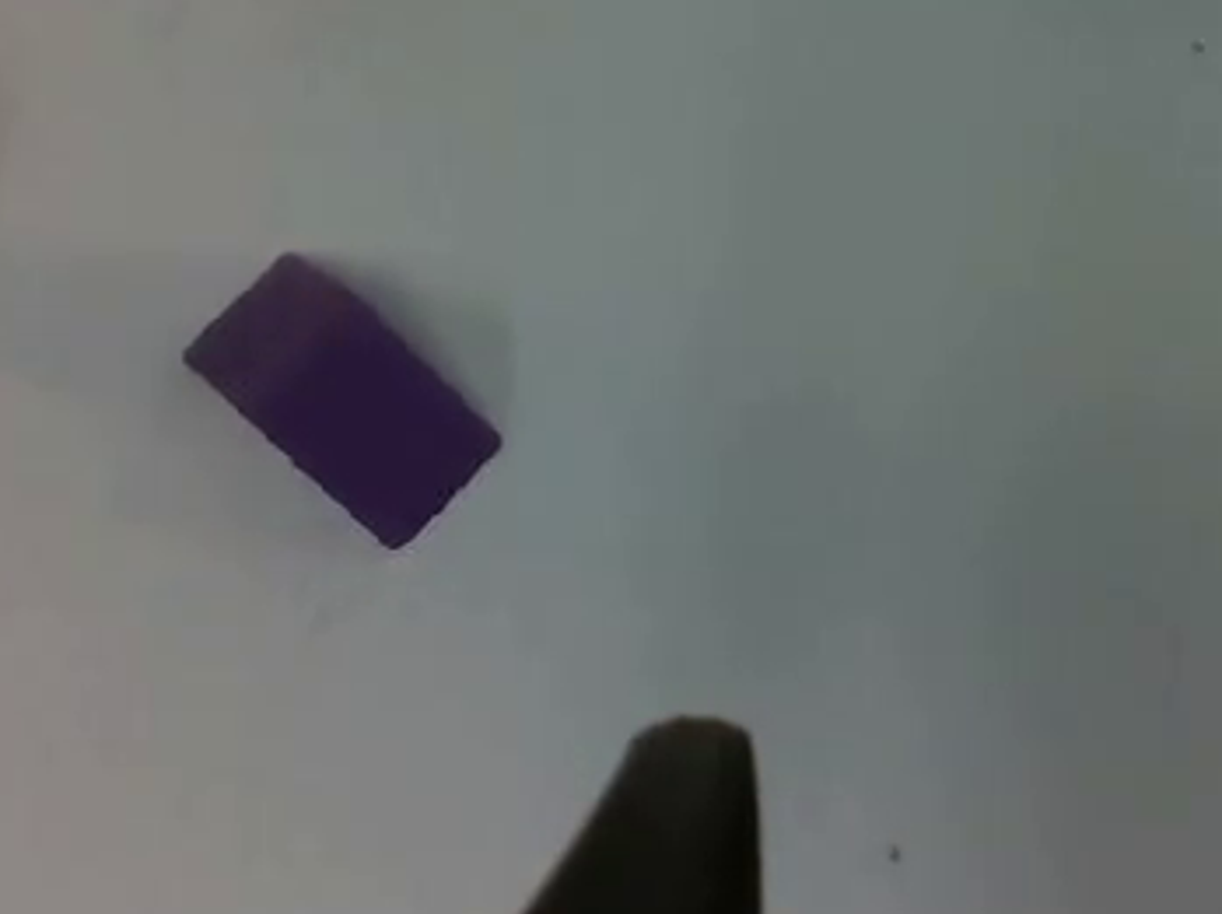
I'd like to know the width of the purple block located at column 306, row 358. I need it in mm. 29 mm
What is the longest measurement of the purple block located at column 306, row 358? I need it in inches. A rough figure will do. I'd put the purple block located at column 306, row 358 at 2 in.
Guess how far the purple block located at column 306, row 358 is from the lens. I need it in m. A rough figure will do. Looks like 0.37 m.
